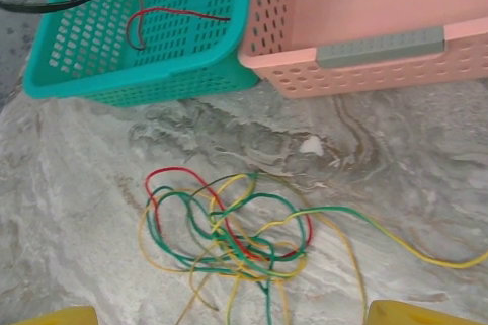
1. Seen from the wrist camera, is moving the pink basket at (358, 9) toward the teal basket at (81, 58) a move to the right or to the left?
Left
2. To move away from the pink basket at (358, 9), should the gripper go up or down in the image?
Down
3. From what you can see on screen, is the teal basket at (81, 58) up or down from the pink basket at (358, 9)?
Down
